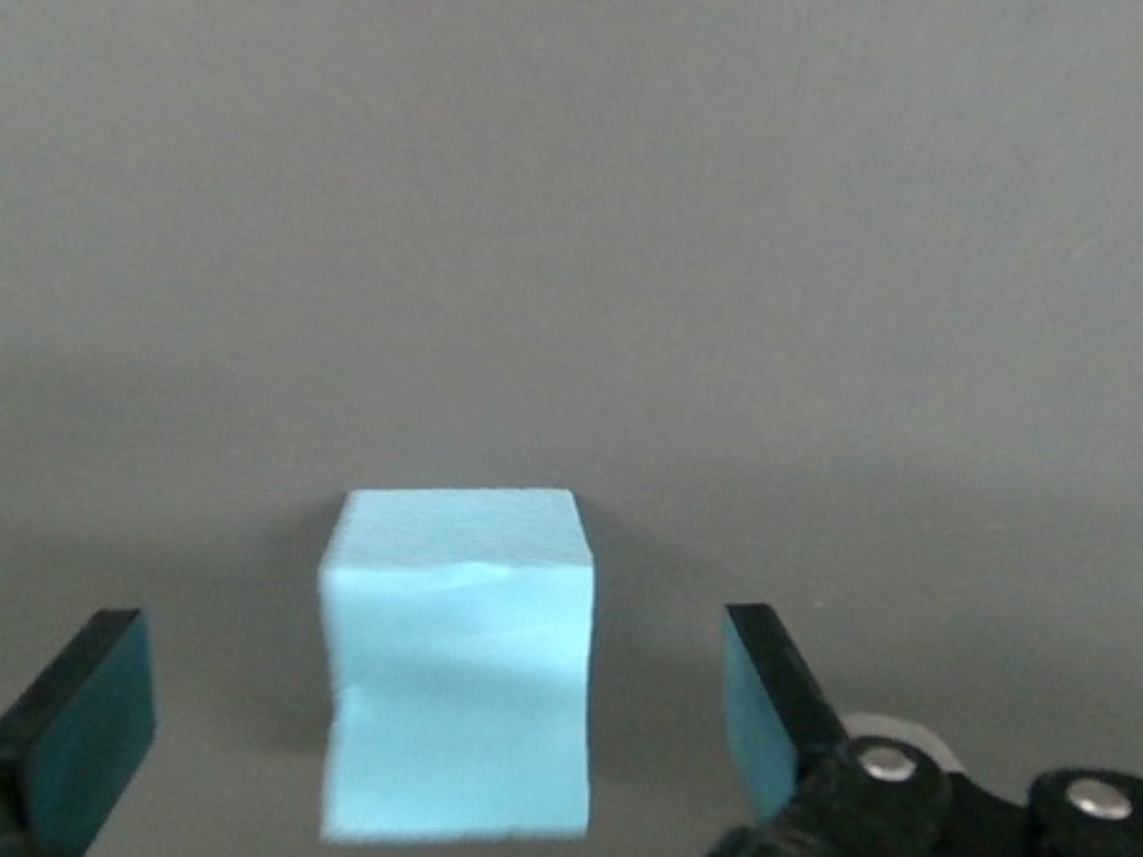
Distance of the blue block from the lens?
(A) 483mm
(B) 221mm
(B) 221mm
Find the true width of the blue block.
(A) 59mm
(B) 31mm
(A) 59mm
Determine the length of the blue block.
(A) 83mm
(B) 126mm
(A) 83mm
